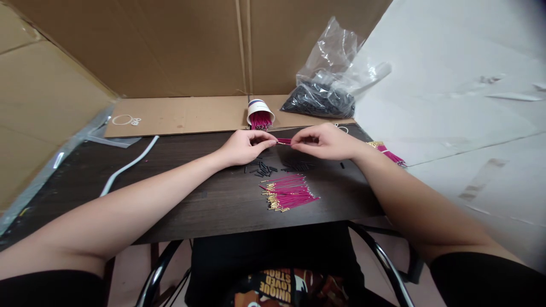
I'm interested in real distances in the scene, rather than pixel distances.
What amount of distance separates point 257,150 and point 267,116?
6.49 inches

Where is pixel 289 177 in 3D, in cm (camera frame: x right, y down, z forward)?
(4.9, 6.8, 31.0)

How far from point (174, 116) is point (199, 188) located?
0.961 feet

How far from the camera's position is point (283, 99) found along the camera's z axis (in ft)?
1.558

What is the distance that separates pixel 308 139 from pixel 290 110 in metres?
0.173

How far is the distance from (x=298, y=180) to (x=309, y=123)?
247 mm

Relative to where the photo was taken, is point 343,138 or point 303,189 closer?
point 343,138

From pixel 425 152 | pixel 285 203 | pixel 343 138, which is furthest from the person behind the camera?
pixel 425 152

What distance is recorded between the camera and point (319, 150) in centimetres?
25.2

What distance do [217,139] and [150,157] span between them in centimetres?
16.4

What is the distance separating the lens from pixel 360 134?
17.07 inches

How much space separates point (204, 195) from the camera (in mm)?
273

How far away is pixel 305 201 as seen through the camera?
0.276 meters

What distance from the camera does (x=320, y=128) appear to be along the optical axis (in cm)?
25.4

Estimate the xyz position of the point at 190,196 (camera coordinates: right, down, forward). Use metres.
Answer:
(-0.155, 0.111, 0.273)

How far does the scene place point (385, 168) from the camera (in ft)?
0.762

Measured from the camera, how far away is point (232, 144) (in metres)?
0.269

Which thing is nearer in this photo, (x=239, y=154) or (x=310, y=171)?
(x=239, y=154)

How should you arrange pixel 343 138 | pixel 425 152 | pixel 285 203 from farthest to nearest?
pixel 425 152, pixel 285 203, pixel 343 138

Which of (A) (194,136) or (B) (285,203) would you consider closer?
(B) (285,203)

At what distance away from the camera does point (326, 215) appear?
267mm

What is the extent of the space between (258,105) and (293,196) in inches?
11.98

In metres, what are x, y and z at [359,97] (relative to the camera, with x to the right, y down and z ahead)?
(0.273, -0.224, 0.401)
